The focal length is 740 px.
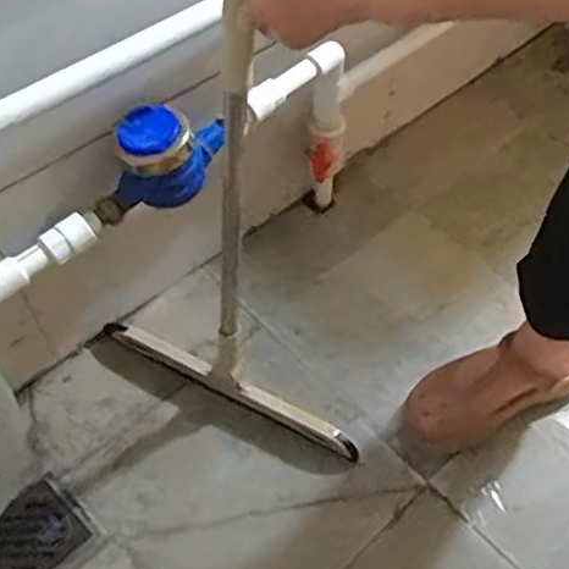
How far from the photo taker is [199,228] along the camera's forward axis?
981mm

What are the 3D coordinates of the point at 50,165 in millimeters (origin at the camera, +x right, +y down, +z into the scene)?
(-229, -119, 757)

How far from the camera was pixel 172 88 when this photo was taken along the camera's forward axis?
2.564 feet

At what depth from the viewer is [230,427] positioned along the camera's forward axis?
0.905 m

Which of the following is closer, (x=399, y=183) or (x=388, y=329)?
(x=388, y=329)

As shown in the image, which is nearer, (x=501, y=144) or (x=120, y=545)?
(x=120, y=545)

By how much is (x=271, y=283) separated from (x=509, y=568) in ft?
1.527

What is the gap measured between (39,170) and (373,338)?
1.505 feet

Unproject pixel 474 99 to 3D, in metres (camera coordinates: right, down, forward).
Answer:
(0.322, -0.313, 1.210)

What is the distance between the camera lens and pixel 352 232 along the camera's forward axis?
1073 mm

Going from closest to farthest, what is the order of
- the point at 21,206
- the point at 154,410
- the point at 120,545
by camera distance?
the point at 21,206
the point at 120,545
the point at 154,410

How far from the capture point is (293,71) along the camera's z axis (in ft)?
2.766

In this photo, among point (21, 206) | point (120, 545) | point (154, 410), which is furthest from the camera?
point (154, 410)

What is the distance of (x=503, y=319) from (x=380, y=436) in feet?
0.765

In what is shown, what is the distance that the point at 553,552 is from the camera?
2.647ft

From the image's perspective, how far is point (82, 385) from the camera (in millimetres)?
946

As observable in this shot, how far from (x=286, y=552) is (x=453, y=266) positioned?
448mm

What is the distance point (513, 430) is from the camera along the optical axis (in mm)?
876

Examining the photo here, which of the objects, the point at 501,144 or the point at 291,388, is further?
the point at 501,144

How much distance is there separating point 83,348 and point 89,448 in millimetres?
129

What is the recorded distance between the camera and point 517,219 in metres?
1.064

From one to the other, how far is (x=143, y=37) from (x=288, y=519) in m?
0.535

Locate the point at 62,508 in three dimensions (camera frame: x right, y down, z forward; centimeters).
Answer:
(-24.5, 25.0, 86.7)
